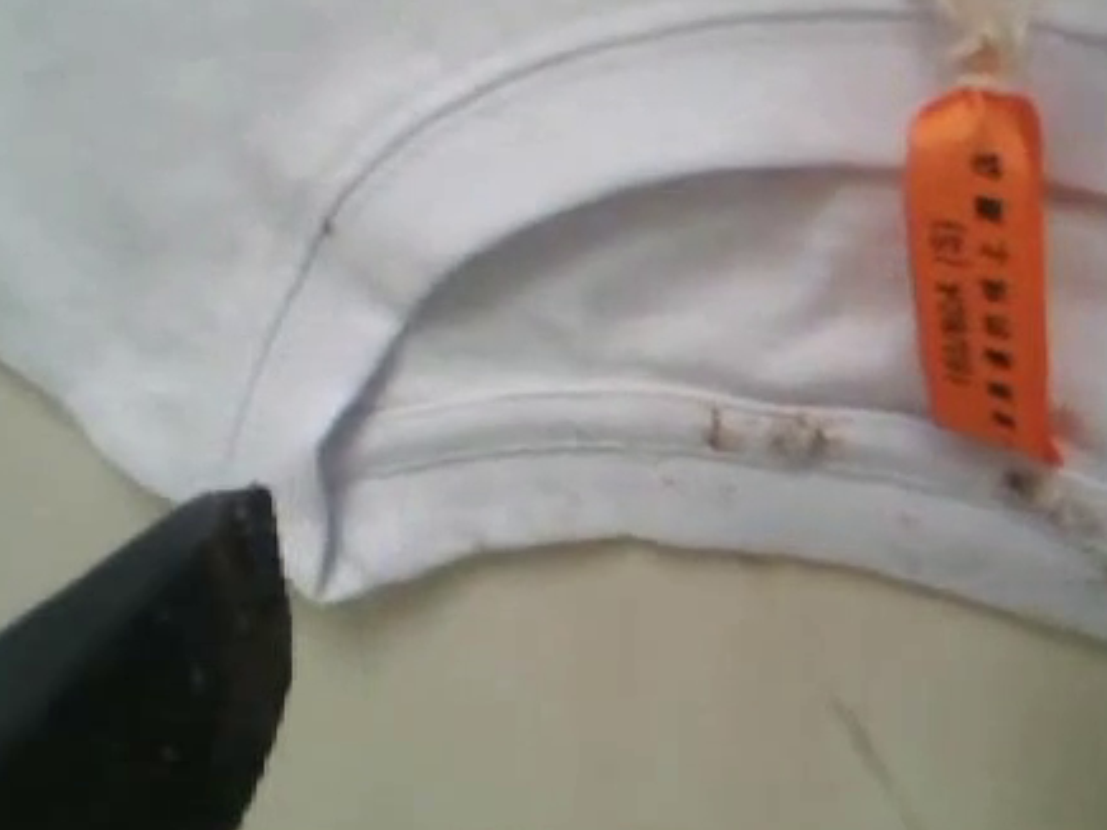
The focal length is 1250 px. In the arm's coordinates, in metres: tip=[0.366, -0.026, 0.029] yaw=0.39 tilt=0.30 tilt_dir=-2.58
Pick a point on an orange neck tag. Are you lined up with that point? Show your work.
Orange neck tag: at (983, 275)
Going straight down, the gripper lands at: (803, 363)
Offset right in the image ~ 0.022 m
Offset up in the image ~ 0.021 m
Image right, in the arm's axes = (cos(yaw), sin(yaw)) = (cos(0.39), sin(0.39)) = (0.925, 0.380)
Image up, in the arm's axes = (-sin(yaw), cos(yaw)) = (-0.380, 0.925)
Move = offset right * image right + offset up * image up = 0.022 * (0.925, 0.380) + 0.021 * (-0.380, 0.925) = (0.012, 0.028) m
New position = tip + move = (0.366, -0.026) + (0.012, 0.028) = (0.378, 0.002) m
Distance to move = sqrt(0.012**2 + 0.028**2) = 0.030 m
Lined up (within 0.02 m)? 0.030 >= 0.02, so no
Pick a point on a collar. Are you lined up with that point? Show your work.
Collar: at (651, 445)
Going straight down, the gripper lands at: (803, 363)
Offset right in the image ~ -0.021 m
Offset up in the image ~ -0.016 m
Image right, in the arm's axes = (cos(yaw), sin(yaw)) = (cos(0.39), sin(0.39)) = (0.925, 0.380)
Image up, in the arm's axes = (-sin(yaw), cos(yaw)) = (-0.380, 0.925)
Move = offset right * image right + offset up * image up = -0.021 * (0.925, 0.380) + (-0.016) * (-0.380, 0.925) = (-0.013, -0.023) m
New position = tip + move = (0.366, -0.026) + (-0.013, -0.023) = (0.353, -0.049) m
Distance to move = sqrt((-0.013)**2 + (-0.023)**2) = 0.026 m
Lined up (within 0.02 m)? 0.026 >= 0.02, so no
